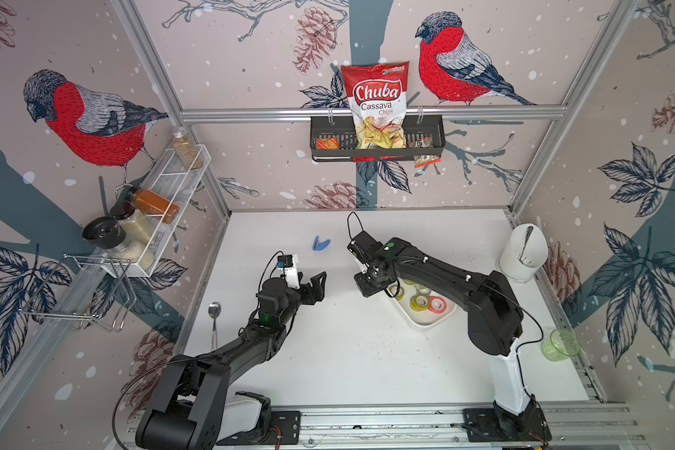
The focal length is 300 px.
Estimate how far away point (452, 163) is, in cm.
113.5
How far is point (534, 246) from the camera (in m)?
0.96
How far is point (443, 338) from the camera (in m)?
0.90
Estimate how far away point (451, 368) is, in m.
0.84
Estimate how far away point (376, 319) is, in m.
0.93
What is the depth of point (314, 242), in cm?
110.1
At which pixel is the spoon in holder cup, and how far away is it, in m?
(524, 260), 1.037 m
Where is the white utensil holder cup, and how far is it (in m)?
(524, 254), 0.978 m
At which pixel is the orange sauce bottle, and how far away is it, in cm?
(149, 203), 72.8 cm
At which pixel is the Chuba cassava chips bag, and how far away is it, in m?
(377, 126), 0.876 m
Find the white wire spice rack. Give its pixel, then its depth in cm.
(179, 173), 89.6 cm
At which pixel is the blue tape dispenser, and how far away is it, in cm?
(318, 246), 108.9 cm
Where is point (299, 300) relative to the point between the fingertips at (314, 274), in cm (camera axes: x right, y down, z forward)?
-2.3, 5.1, -10.9
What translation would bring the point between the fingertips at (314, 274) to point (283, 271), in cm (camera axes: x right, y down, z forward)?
-6.2, -2.6, -12.2
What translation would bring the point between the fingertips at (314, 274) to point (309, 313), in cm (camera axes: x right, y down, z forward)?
-2.4, 12.9, 6.1
